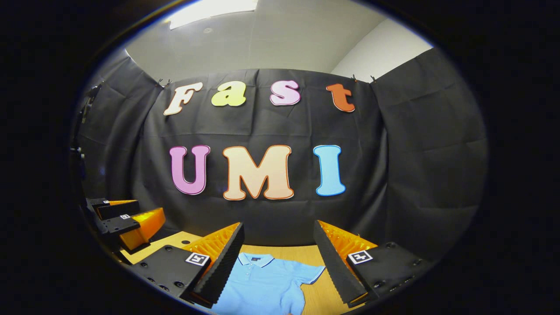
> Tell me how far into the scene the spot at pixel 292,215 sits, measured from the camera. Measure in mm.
About 680 mm.
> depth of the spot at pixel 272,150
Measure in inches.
The camera is 29.0 in from the spot at pixel 272,150.
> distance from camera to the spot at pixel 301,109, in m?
I'd estimate 0.819 m.
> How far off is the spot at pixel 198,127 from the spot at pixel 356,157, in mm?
I'd say 960 mm.
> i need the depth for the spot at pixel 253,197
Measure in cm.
Maybe 68.0 cm.
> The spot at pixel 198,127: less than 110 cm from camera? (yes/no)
Yes.
